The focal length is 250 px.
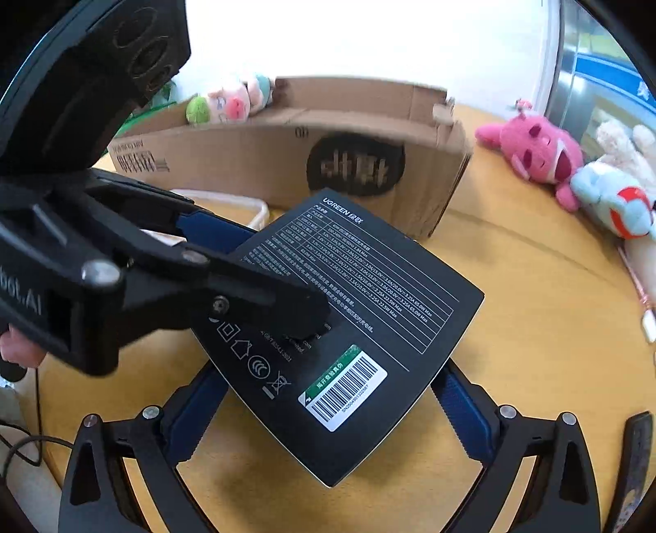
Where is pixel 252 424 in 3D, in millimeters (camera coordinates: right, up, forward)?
(-40, -74, 115)

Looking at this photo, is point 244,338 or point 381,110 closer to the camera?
point 244,338

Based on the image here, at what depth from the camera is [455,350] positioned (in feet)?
0.45

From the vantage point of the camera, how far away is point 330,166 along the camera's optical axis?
0.536 ft

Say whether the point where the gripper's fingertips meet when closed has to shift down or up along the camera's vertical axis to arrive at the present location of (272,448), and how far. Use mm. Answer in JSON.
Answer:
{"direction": "down", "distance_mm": 48}

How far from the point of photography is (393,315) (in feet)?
0.32

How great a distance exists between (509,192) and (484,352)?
0.26 m

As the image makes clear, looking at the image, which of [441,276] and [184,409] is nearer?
[184,409]

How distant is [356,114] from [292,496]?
52.0 centimetres

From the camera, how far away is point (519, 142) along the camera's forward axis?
10.27 inches

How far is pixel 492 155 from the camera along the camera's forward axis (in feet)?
1.10

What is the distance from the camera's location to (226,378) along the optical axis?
0.09 m

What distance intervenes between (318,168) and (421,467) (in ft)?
0.65

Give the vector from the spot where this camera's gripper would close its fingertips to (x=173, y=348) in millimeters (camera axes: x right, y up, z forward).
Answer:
(-102, -5, 10)

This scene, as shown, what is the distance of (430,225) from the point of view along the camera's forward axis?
17.8cm

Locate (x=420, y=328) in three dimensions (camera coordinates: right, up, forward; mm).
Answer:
(37, -17, 94)

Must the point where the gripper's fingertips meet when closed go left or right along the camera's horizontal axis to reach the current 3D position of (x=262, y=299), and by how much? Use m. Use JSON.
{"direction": "left", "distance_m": 0.019}

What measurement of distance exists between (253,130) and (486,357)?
22.3 cm

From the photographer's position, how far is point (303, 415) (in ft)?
0.27

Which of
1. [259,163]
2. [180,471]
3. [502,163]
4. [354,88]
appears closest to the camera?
[180,471]

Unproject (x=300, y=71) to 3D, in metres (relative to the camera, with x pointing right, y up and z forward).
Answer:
(-0.107, 0.839, 0.728)

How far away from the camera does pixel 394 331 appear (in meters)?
0.09

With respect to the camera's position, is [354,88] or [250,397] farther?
[354,88]

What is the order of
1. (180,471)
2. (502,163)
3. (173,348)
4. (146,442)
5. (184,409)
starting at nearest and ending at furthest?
(146,442)
(184,409)
(180,471)
(173,348)
(502,163)

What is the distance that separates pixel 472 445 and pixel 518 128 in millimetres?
433

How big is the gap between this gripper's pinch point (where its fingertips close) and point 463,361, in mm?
83
